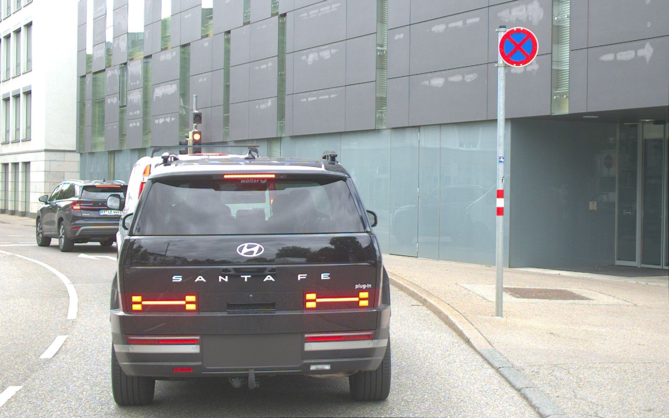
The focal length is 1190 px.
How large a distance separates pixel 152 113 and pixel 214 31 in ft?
20.8

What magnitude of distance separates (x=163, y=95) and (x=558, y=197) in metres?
21.9

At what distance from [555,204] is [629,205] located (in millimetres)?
1711

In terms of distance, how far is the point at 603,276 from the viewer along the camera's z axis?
20.5 meters

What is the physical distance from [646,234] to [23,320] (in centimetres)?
1331

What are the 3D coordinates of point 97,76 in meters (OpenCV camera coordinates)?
(-9.92, -5.39, 50.35)

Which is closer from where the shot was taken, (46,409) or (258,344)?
(258,344)

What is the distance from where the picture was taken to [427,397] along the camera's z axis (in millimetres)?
8584

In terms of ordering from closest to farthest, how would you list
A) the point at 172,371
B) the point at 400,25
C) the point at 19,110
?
1. the point at 172,371
2. the point at 400,25
3. the point at 19,110

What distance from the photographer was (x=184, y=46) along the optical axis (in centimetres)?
3933

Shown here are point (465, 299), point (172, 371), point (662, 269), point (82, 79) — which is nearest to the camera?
point (172, 371)

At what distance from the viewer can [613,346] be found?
10934 millimetres

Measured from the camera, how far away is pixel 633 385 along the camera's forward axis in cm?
893

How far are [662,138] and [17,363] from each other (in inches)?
625

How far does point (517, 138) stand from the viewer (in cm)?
2236

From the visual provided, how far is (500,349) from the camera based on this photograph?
1077 cm

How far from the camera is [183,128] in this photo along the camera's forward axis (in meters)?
39.5

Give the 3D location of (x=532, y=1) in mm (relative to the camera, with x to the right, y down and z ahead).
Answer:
(3633, -3675, 21682)

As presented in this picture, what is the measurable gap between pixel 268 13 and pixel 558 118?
12.9 metres

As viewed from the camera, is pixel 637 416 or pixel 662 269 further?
pixel 662 269

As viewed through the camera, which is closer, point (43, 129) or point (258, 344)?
point (258, 344)

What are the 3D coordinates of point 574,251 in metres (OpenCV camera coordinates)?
(4.59, 0.89, 22.67)

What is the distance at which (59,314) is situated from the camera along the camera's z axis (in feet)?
46.6
